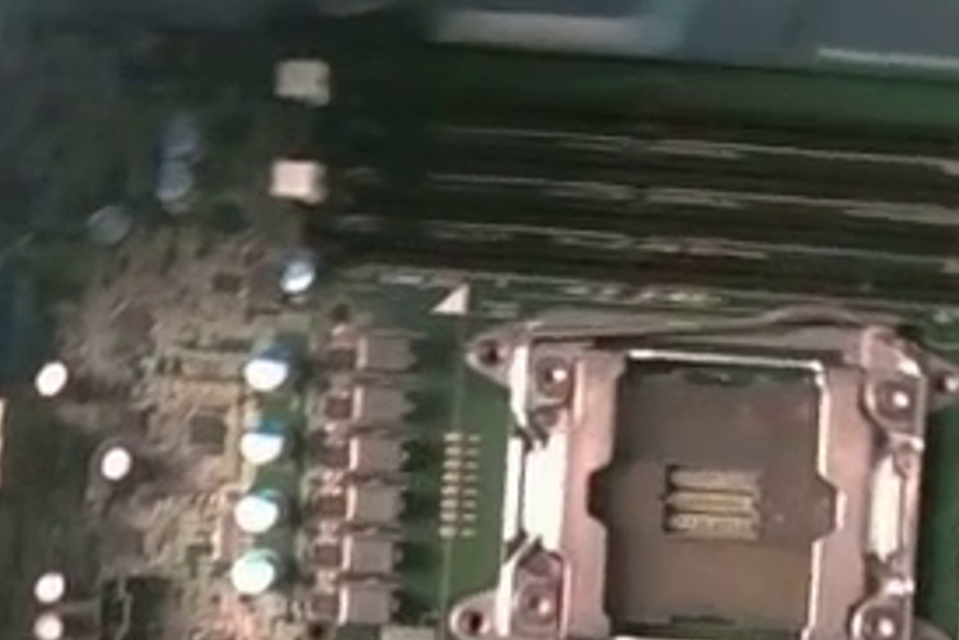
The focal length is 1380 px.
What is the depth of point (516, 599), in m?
0.281
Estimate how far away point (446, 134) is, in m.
0.287
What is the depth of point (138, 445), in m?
0.289
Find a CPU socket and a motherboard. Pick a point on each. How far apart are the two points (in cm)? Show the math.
CPU socket: pixel (712, 480), depth ≈ 28.6 cm
Motherboard: pixel (642, 522), depth ≈ 28.4 cm
Offset across the image ≈ 1.7 cm
Depth offset = 28.6 − 28.4 = 0.2 cm
Distance = √(offset across the image² + depth offset²) = √(1.7² + 0.2²) = 1.7 cm
